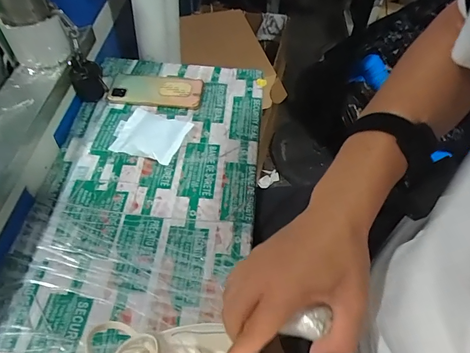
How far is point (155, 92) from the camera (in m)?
0.680
